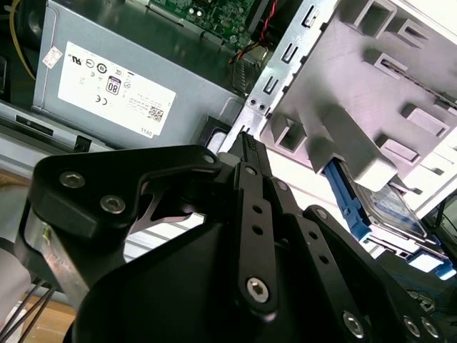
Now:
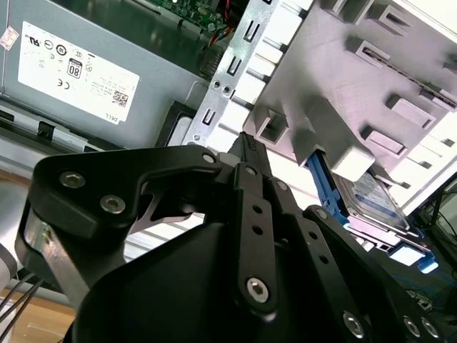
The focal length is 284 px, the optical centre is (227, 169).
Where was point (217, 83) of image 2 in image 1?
[253, 101]
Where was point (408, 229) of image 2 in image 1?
[425, 237]
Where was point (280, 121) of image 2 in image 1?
[298, 129]
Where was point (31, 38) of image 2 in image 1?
[73, 57]
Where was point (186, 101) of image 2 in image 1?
[219, 117]
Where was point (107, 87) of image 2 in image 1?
[144, 103]
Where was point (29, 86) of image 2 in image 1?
[69, 102]
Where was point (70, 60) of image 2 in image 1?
[109, 77]
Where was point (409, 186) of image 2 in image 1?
[421, 192]
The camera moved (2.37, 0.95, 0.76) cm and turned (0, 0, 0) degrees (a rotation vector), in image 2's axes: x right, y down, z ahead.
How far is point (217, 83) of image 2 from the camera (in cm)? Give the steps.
In image 1: (253, 101)
Lens distortion: small
With the camera's turn undone = (253, 101) rotated by (0, 0, 0) degrees = (253, 101)
Shift in x = 253 - 217 = 36 px
Pixels from centre = 253 - 227 = 26 px
Depth = (focal length * move right - pixels from centre * move ahead) / shift = (284 * 2.37 - 26 * 0.76) / 36 = (673.08 - 19.76) / 36 = 653.32 / 36 = 18.1 cm
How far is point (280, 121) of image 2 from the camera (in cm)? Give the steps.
In image 1: (298, 129)
Lens distortion: small
With the camera's turn undone = (298, 129) rotated by (0, 0, 0) degrees = (298, 129)
Shift in x = 298 - 280 = 18 px
Pixels from centre = 298 - 227 = 71 px
Depth = (focal length * move right - pixels from centre * move ahead) / shift = (284 * 2.37 - 71 * 0.76) / 18 = (673.08 - 53.96) / 18 = 619.12 / 18 = 34.4 cm
